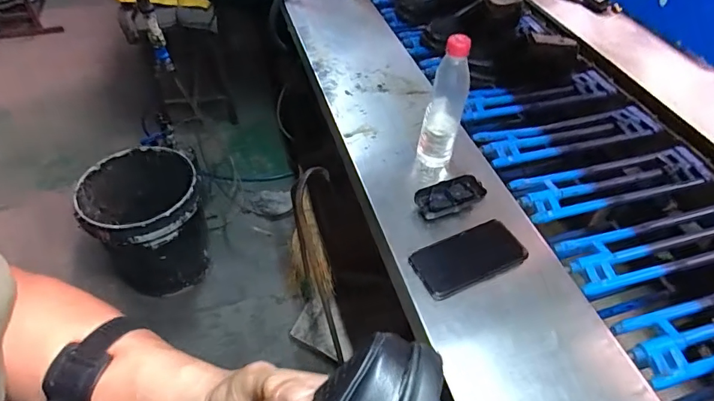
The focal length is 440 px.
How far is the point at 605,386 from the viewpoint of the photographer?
530mm

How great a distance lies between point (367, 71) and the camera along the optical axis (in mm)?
972

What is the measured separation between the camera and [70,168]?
1.71 metres

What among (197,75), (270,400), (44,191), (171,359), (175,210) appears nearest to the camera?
(270,400)

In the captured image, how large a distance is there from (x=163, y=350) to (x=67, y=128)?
1.94m

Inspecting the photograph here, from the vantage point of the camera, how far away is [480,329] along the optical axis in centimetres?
56.8

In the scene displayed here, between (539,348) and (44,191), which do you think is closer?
(539,348)

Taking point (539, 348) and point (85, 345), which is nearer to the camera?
point (85, 345)

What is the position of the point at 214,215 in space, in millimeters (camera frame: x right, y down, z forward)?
(-521, 54, 1614)

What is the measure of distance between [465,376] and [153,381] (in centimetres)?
37.2

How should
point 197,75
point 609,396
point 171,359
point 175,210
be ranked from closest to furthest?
point 171,359, point 609,396, point 175,210, point 197,75

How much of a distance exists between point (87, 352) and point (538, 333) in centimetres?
50.1

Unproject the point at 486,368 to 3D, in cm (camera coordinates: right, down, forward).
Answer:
(15.7, 20.5, 53.9)

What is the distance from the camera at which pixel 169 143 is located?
142.8 centimetres

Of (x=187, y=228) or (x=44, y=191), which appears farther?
(x=44, y=191)

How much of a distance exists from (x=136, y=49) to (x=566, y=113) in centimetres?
197.4

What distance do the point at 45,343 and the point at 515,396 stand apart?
1.554ft

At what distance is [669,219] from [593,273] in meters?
0.21

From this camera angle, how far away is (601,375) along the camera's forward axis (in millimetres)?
539

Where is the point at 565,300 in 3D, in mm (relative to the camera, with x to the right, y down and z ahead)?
(285, 138, 606)

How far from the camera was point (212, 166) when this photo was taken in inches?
69.89

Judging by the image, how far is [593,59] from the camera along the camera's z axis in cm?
109.7

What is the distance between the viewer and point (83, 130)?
6.052ft
